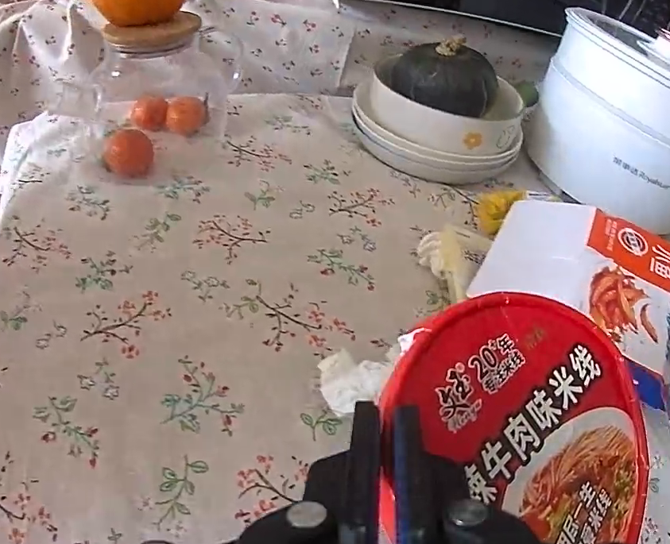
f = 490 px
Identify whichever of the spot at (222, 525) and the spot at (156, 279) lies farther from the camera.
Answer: the spot at (156, 279)
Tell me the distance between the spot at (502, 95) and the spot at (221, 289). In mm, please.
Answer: Roughly 340 mm.
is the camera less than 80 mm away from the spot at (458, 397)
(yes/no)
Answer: No
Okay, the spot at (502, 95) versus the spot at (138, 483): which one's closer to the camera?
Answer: Closer: the spot at (138, 483)
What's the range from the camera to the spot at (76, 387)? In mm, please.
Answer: Roughly 254 mm from the viewpoint.
